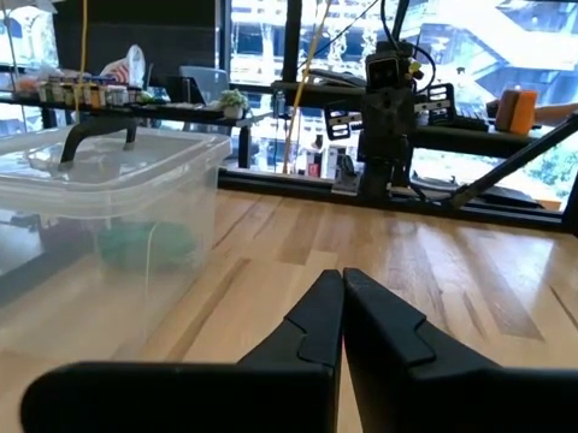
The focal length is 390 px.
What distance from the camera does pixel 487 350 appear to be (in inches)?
14.34

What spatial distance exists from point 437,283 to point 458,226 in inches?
8.27

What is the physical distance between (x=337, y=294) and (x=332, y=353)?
0.082ft

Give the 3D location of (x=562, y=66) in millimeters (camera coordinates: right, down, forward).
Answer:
(1628, -891, 2274)

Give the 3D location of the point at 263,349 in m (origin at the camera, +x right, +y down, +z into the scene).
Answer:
(-0.004, 0.021, 0.062)

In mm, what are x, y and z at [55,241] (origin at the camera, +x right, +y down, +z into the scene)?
(-183, 20, 307)

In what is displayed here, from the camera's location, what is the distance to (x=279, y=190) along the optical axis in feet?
2.449

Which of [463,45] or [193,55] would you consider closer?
[463,45]

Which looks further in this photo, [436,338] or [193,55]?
[193,55]

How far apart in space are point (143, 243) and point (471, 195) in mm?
609

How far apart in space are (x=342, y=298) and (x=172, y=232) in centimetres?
32.7

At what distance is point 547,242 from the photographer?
0.611 metres

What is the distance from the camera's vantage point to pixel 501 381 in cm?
3.4

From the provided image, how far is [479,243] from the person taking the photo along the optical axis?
23.16 inches

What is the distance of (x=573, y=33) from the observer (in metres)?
2.212

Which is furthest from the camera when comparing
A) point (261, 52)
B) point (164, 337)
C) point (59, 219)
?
point (261, 52)

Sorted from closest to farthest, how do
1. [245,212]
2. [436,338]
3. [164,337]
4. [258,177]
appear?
1. [436,338]
2. [164,337]
3. [245,212]
4. [258,177]

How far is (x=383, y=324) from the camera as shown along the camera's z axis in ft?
0.232

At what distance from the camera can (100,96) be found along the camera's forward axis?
2.352m

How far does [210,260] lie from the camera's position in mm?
488

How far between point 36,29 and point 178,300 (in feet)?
13.449

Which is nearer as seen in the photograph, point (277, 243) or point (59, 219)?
point (59, 219)

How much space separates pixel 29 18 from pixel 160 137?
13.237 feet
